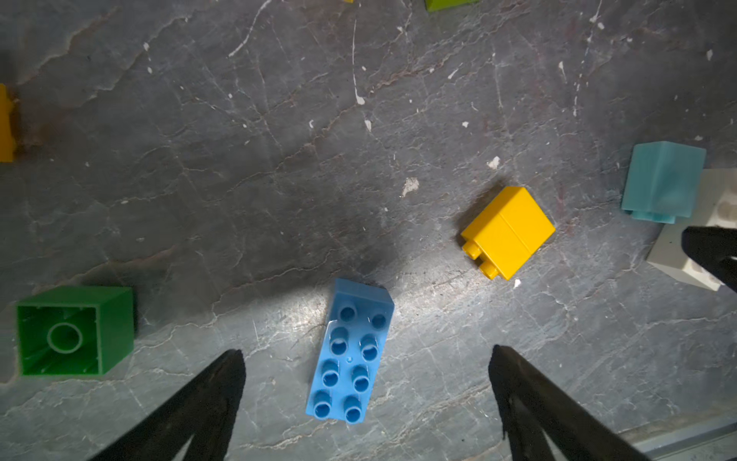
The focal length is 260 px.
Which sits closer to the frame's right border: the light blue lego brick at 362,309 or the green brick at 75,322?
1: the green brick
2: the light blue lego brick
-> 2
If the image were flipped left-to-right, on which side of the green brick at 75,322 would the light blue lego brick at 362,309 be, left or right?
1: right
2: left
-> 2
